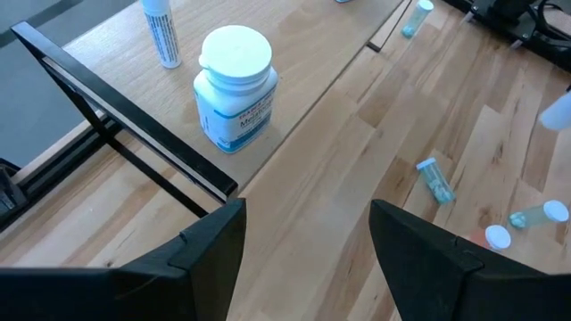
Input: how far forward along the gripper's pointing direction is the white-capped bottle at (234, 86) relative to the finger tips
Answer in inches. Just the number.
Output: 2.8
Input: To aim at the white-capped bottle at (234, 86), must I shift up or down in what my camera sees?
Output: up
Input: Which side would I find the white-capped bottle at (234, 86) on relative to my fingers, left or right?
Output: left
